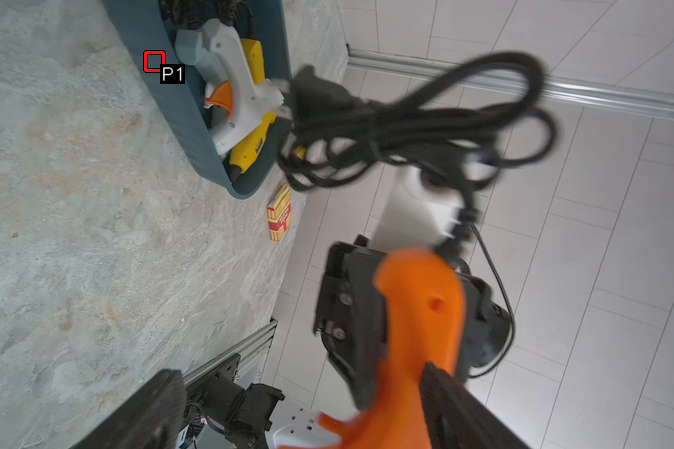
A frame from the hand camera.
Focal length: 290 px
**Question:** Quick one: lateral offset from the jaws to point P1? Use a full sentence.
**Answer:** The left/right displacement of point P1 relative to the tool tip is 4.5 in to the left.

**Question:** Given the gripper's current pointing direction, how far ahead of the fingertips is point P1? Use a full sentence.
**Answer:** To be level with point P1, the gripper must still advance 7.2 in.

